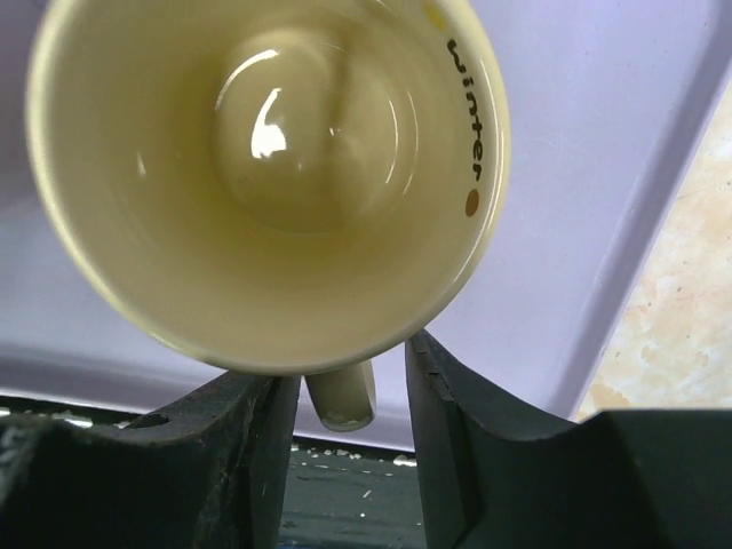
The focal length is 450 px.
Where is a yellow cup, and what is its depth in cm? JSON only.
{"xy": [272, 176], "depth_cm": 15.4}
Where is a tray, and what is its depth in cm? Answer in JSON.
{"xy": [615, 82], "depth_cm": 16.6}
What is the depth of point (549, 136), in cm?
17.1
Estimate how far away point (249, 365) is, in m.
0.09
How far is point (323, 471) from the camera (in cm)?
21.7
